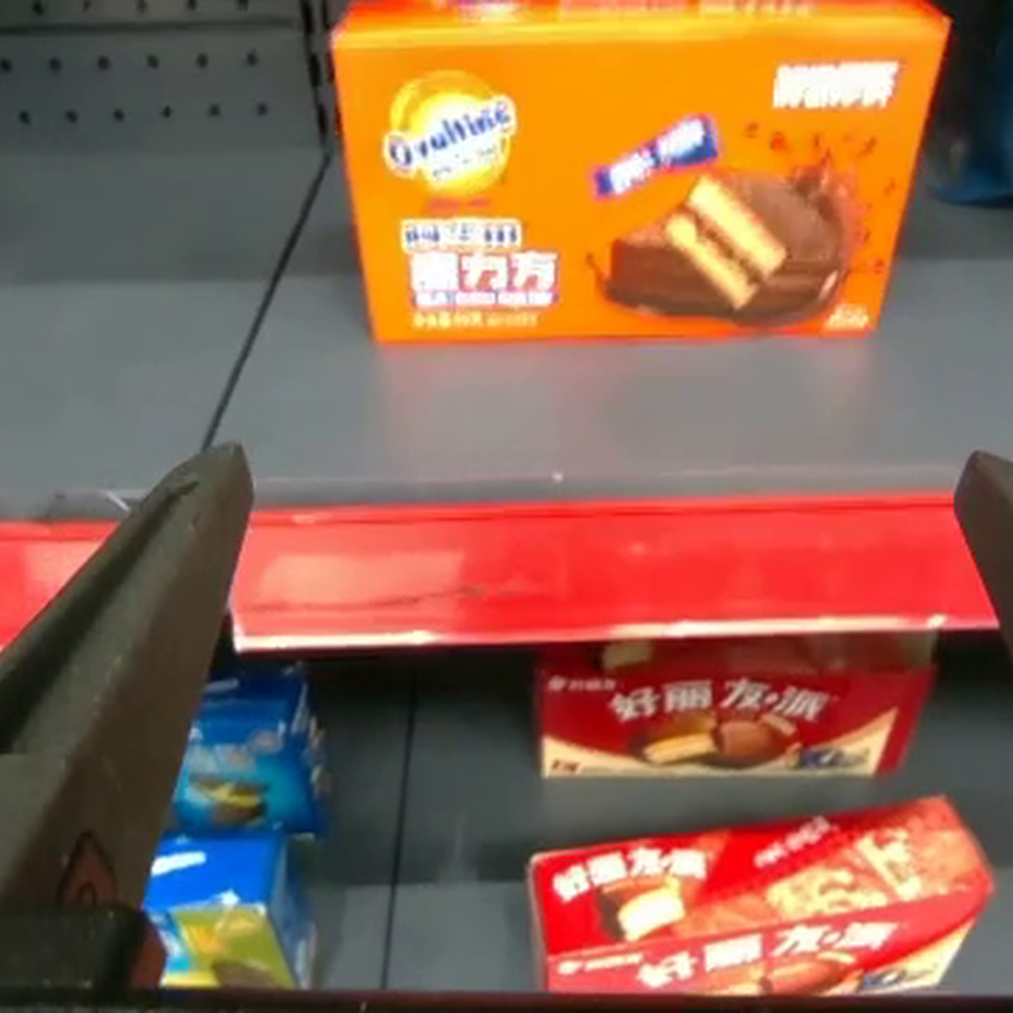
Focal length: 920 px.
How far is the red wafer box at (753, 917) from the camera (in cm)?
50.5
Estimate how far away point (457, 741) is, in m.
0.707
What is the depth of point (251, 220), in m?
0.423
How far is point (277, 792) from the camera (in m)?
0.611
